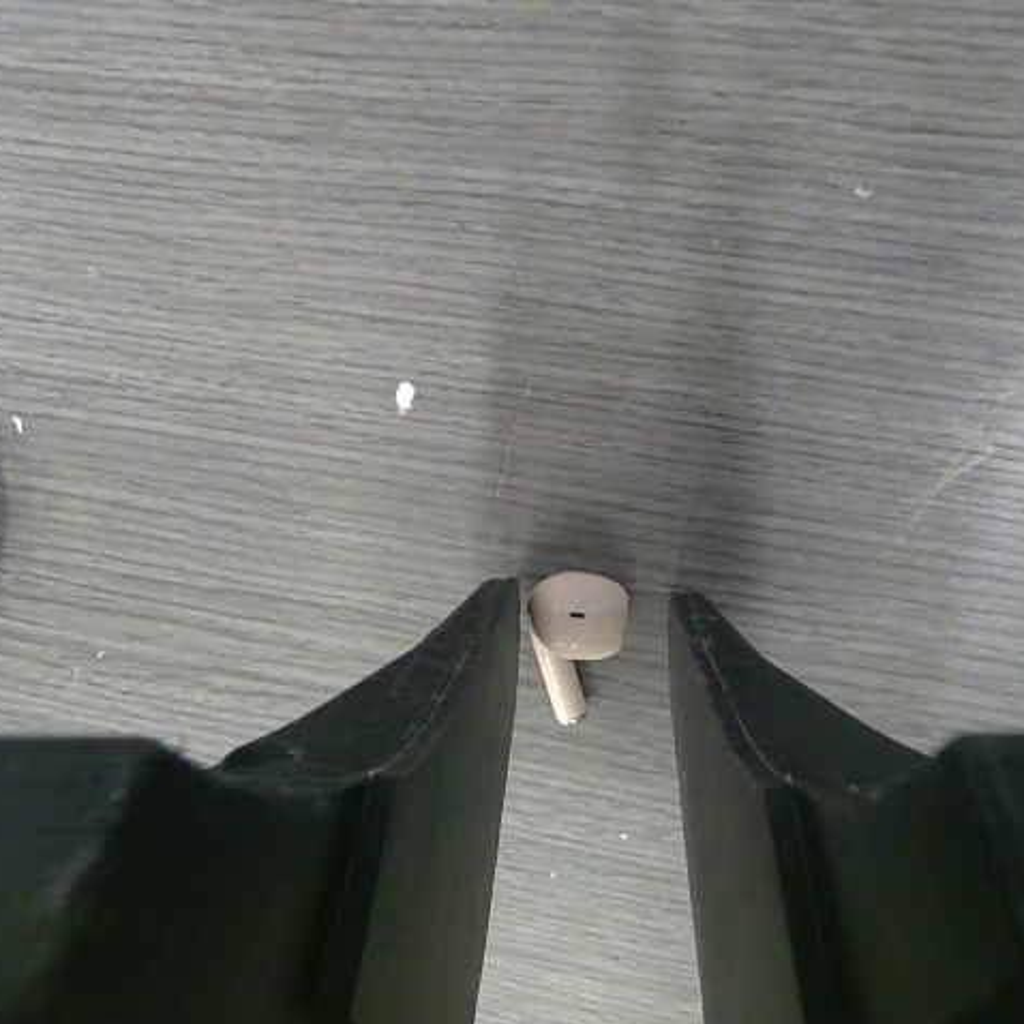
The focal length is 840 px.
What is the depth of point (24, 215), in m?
0.147
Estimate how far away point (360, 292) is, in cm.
14.2
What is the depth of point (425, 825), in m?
0.074
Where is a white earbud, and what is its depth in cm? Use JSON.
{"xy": [575, 609], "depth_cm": 14.8}
